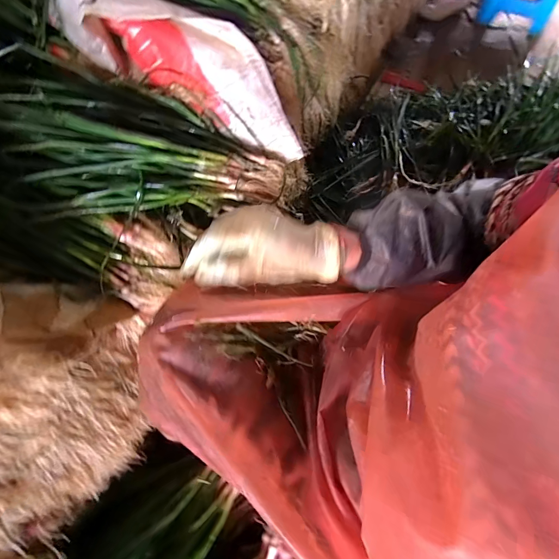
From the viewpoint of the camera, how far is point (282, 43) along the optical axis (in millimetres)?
574

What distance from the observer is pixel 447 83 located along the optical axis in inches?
53.04

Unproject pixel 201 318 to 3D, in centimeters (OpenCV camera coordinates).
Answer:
(-9.2, 4.6, 37.9)

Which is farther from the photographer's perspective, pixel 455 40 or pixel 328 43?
pixel 455 40

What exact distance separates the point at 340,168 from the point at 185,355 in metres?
0.619

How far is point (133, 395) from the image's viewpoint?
0.535 metres

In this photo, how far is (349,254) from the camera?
34.5cm

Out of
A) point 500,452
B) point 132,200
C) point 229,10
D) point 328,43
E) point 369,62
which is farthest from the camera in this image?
point 369,62

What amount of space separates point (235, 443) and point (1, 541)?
345mm

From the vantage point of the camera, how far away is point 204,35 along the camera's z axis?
20.71 inches

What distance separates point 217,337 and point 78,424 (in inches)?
11.10

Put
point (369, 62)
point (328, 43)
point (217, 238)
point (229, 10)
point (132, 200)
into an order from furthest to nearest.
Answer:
point (369, 62) → point (328, 43) → point (229, 10) → point (132, 200) → point (217, 238)

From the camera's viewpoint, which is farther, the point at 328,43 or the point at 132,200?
the point at 328,43

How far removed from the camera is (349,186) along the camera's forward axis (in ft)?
2.602

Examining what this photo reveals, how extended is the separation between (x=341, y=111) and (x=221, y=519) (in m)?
1.149

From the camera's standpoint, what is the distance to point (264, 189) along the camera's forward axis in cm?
55.1

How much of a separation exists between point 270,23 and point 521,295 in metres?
0.629

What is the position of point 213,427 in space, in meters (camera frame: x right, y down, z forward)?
(-0.071, 0.157, 0.346)

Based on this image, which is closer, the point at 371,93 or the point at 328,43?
the point at 328,43

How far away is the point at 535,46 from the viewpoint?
149.7cm

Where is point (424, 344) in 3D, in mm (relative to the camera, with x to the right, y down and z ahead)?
(111, 50, 253)

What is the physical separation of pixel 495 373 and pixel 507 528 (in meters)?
0.074

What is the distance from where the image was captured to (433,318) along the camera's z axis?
0.826ft
